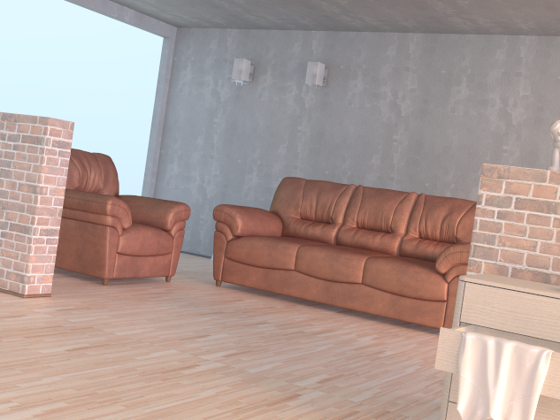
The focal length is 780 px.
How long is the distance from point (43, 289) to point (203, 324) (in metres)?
0.99

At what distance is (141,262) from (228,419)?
10.2 ft

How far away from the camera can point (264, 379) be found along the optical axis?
11.2ft

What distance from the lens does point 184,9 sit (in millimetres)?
7772

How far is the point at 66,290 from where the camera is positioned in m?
5.06

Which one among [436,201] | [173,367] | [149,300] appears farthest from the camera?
[436,201]

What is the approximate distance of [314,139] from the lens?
25.7 feet

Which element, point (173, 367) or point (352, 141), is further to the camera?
point (352, 141)

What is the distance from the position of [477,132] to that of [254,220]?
222cm

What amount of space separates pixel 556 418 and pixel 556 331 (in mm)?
291

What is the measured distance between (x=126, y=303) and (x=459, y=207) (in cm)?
269

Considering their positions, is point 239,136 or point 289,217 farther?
point 239,136

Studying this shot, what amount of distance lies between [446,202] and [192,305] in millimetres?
2225

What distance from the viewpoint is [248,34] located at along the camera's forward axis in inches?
327

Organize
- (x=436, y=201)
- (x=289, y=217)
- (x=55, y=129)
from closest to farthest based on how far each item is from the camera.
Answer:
(x=55, y=129), (x=436, y=201), (x=289, y=217)

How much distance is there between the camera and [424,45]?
7280 millimetres

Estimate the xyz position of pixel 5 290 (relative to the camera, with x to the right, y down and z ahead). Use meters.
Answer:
(-1.61, 0.47, 4.66)

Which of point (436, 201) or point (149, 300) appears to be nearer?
point (149, 300)

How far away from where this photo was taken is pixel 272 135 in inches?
318

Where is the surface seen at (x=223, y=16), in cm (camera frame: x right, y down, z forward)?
(-57, -194, 784)

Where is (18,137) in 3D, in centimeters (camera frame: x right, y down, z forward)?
(-155, -43, 468)

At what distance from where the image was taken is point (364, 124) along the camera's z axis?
7556mm

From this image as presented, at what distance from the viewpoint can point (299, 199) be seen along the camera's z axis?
6688 mm
